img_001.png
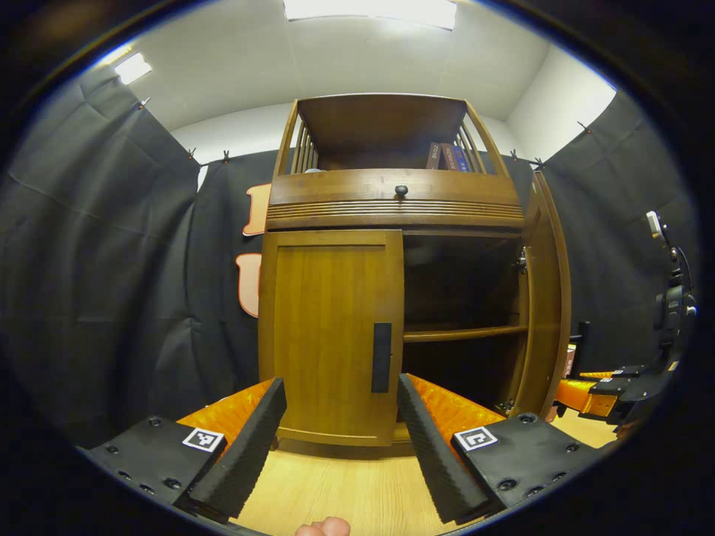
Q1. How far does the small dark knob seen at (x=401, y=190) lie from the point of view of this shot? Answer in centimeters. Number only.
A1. 45.2

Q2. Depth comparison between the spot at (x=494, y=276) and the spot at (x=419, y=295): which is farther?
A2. spot at (x=419, y=295)

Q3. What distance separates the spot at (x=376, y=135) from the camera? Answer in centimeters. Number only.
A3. 79.4

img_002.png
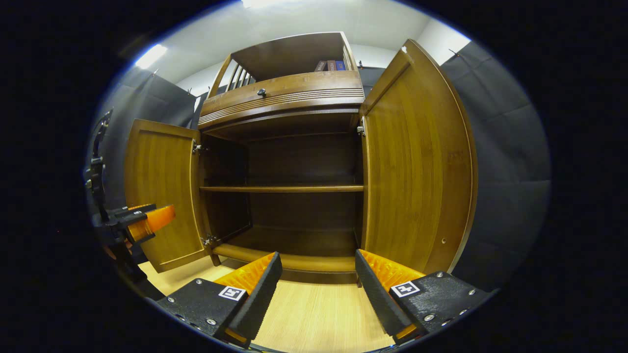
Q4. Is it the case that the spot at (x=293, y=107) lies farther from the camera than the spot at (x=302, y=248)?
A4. Nope

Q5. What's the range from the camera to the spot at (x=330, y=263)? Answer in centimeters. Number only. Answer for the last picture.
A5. 46.4

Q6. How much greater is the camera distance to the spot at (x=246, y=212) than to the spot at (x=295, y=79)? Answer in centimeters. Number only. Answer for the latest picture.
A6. 39.9

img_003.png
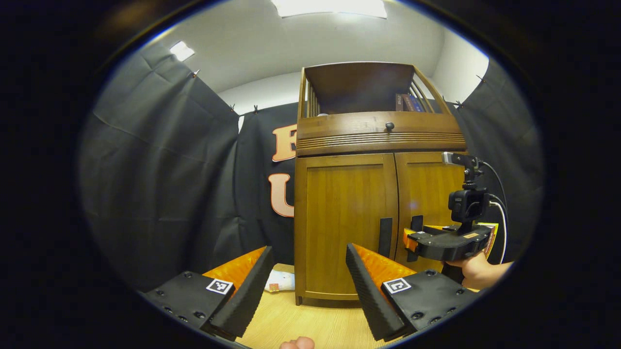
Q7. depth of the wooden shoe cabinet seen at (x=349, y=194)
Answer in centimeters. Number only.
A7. 40.0

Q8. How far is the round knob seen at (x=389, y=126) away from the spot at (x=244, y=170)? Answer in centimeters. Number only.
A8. 97.4

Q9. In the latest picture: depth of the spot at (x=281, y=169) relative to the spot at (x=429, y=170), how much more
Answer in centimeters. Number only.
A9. 69.4

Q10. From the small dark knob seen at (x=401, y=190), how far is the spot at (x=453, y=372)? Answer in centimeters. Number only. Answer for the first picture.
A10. 69.9

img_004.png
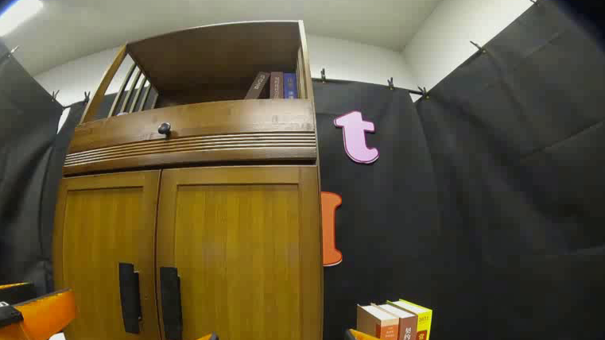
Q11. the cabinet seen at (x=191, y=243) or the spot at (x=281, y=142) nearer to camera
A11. cabinet seen at (x=191, y=243)

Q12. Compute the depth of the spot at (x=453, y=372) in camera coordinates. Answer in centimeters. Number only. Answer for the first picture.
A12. 72.2

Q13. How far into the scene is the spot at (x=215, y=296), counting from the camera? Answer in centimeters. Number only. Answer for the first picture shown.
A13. 98.4

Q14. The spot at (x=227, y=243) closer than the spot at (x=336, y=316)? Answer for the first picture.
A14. Nope

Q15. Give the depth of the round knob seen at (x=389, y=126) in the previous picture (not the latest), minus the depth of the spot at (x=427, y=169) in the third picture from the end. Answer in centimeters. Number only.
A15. 24.9

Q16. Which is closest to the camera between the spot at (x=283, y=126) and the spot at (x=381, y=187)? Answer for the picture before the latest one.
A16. spot at (x=381, y=187)

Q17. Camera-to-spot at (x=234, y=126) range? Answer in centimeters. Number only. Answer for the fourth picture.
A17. 49.6

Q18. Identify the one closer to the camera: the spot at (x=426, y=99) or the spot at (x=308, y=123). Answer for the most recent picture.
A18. spot at (x=308, y=123)

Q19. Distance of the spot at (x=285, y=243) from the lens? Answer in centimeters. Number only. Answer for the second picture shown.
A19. 63.8

